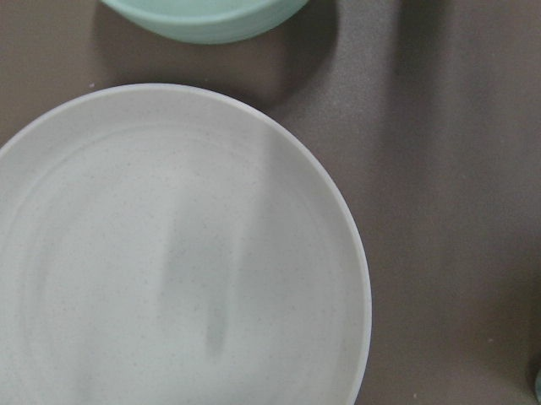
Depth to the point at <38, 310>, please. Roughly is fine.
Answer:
Relative to the camera, the point at <38, 310> sits at a depth of 199 mm.
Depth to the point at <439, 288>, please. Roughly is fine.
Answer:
Relative to the camera, the point at <439, 288> sits at a depth of 187 mm.
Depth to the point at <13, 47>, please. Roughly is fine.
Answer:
Relative to the camera, the point at <13, 47> sits at a depth of 223 mm.
